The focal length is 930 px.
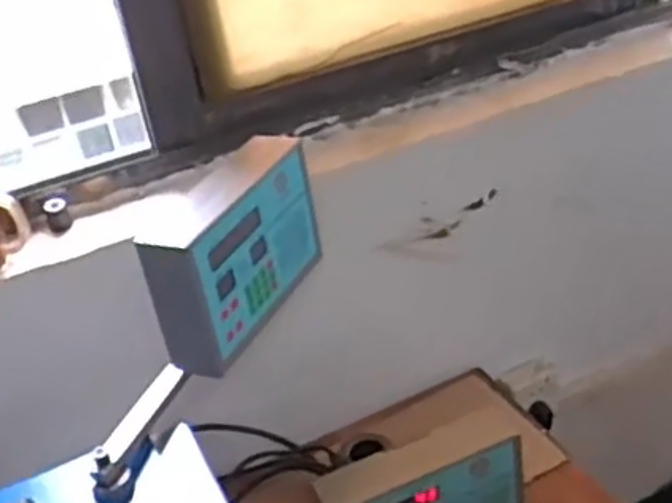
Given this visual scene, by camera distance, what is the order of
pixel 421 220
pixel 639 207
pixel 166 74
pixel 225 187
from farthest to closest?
1. pixel 639 207
2. pixel 421 220
3. pixel 166 74
4. pixel 225 187

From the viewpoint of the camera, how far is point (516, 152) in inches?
46.65

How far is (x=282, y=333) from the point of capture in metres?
1.09

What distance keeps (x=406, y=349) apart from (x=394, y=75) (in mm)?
358

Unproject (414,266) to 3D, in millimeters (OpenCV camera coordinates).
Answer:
(102, 20, 1194)

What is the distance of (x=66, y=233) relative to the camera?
1.03 metres

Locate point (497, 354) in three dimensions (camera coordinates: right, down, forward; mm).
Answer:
(235, 149, 1338)

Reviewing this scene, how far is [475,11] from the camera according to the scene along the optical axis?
1154 mm

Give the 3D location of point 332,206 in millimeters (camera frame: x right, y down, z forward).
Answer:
(-4, -53, 1099)

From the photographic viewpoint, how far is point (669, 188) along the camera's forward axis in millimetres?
1335

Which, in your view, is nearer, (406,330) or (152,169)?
(152,169)

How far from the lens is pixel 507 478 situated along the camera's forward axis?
3.344 ft

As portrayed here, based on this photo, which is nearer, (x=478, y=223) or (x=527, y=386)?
(x=478, y=223)

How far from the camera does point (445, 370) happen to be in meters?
1.28

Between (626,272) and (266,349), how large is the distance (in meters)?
0.62

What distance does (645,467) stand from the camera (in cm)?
166.7

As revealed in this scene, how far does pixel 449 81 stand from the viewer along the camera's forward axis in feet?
3.89

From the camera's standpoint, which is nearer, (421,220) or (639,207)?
(421,220)

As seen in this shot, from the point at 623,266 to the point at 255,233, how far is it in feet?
2.25

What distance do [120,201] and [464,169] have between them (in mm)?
414

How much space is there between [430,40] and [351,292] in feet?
1.07

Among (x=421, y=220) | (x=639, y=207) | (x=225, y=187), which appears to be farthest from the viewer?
(x=639, y=207)

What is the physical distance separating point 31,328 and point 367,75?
19.07 inches
